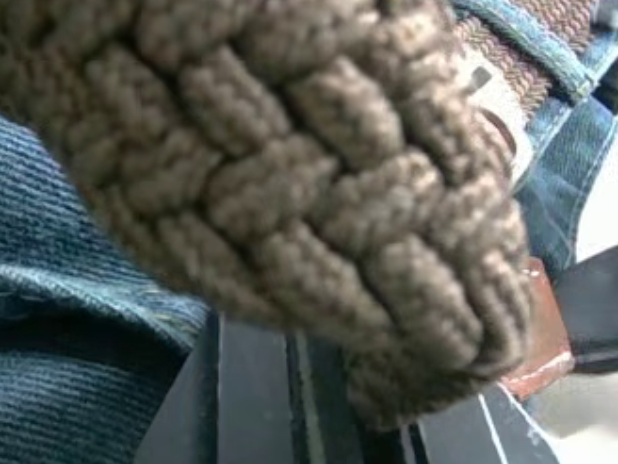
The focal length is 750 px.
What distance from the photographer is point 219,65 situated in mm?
50

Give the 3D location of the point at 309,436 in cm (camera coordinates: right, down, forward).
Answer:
(0.0, 1.8, 6.4)

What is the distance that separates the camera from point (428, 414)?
2.38 inches

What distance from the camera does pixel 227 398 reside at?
64 millimetres

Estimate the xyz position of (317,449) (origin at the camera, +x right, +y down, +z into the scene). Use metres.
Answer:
(0.001, 0.019, 0.063)

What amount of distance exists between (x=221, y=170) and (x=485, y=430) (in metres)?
0.03

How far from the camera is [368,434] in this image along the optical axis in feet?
0.22

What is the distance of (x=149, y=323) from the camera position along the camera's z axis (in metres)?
0.09

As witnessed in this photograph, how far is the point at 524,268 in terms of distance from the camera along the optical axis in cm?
5.6

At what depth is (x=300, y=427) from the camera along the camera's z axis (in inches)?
2.53

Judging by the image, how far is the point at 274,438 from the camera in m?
0.06

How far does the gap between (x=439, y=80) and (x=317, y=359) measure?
29 mm

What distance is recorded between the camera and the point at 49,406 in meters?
0.09

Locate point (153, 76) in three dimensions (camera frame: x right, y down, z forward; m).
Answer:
(-0.011, -0.010, 0.050)
